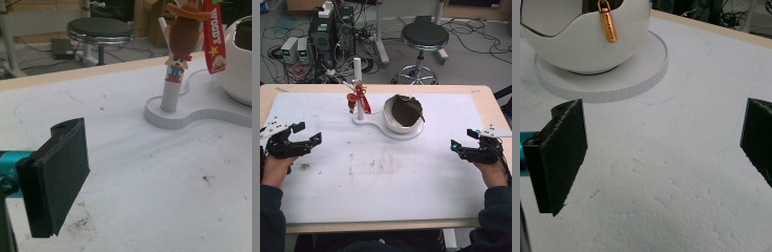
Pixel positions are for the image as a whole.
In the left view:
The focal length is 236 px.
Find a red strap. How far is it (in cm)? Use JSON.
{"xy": [214, 44], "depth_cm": 23.5}
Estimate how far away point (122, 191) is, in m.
0.201
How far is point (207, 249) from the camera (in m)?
0.170
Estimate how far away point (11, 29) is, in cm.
148.0
